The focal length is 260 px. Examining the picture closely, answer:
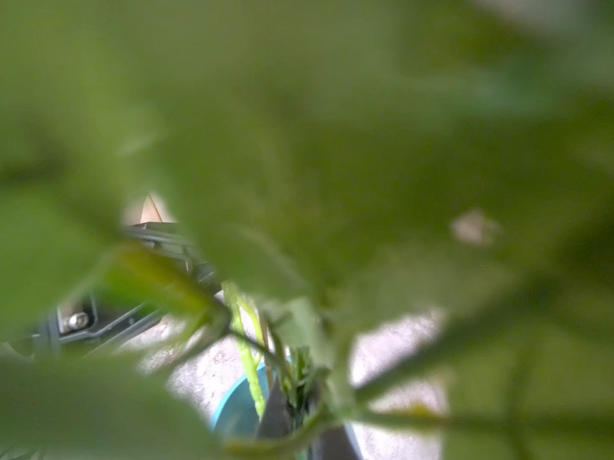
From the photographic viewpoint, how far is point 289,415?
73 mm

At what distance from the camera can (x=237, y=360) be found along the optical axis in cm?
44.0

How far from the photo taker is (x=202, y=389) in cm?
40.4

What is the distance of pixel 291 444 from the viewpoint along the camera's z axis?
6.0 cm

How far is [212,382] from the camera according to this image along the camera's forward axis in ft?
1.354

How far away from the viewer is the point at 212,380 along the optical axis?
0.416 metres

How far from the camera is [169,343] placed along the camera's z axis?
0.504ft
